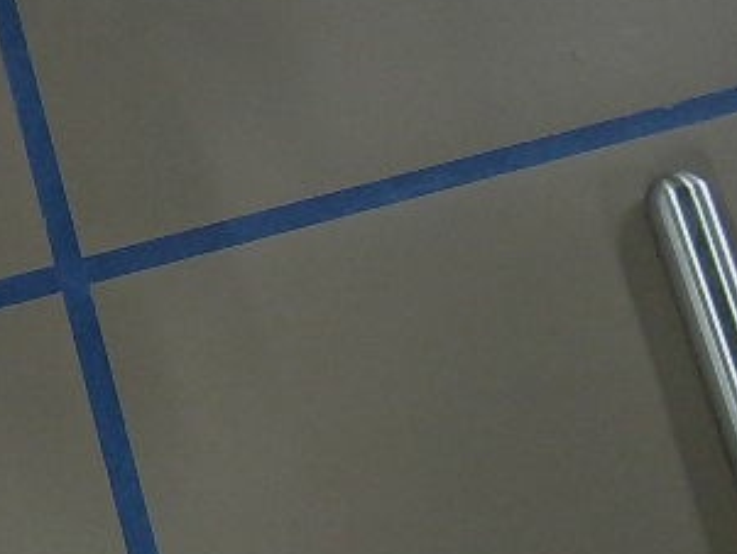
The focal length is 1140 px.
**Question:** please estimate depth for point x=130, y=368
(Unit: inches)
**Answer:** about 15.7 inches

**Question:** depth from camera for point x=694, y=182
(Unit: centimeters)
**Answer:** about 42.9 centimeters

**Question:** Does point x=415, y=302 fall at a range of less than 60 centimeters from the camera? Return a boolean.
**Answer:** true

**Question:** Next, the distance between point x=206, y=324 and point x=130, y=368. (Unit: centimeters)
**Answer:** about 3.1 centimeters

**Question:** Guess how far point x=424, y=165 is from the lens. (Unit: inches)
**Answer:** about 16.9 inches

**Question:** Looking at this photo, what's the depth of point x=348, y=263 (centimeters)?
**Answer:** about 41.8 centimeters

